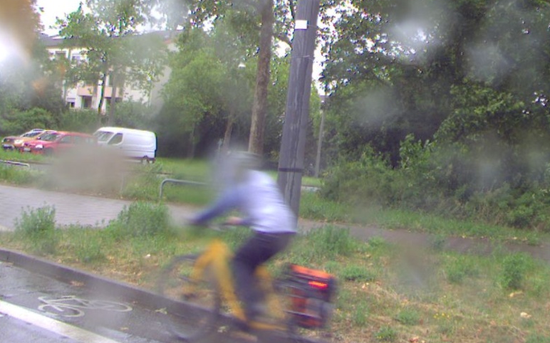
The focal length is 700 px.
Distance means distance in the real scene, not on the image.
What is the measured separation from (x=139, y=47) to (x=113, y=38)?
1952 mm

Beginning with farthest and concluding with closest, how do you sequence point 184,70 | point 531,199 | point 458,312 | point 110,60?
point 184,70 > point 110,60 > point 531,199 > point 458,312

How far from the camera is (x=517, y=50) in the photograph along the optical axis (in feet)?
53.8

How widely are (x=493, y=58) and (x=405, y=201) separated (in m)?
4.29

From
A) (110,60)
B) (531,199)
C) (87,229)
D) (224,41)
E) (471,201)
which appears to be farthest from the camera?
(224,41)

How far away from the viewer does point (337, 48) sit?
3032 centimetres

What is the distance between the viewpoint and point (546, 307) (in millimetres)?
7012

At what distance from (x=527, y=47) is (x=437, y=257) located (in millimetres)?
9102

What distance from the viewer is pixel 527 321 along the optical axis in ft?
21.4

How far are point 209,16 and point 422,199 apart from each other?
7.68 meters

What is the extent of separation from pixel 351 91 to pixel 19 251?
3192cm

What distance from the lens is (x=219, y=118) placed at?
77067 millimetres

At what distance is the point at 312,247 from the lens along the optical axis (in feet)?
17.7

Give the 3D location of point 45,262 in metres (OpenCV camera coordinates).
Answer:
(-2.62, 1.02, 8.27)

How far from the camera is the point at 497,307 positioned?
6990mm

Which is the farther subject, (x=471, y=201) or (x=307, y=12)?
(x=471, y=201)

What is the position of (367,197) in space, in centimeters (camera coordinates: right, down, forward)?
(277, 74, 2078)

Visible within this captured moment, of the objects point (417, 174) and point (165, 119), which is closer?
point (417, 174)

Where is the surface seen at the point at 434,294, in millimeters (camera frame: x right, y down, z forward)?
(1690, 1243, 7297)

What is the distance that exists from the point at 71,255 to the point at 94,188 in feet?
28.0

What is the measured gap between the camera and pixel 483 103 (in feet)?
55.4

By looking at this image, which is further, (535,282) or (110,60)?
(110,60)

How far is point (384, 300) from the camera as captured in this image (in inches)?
278
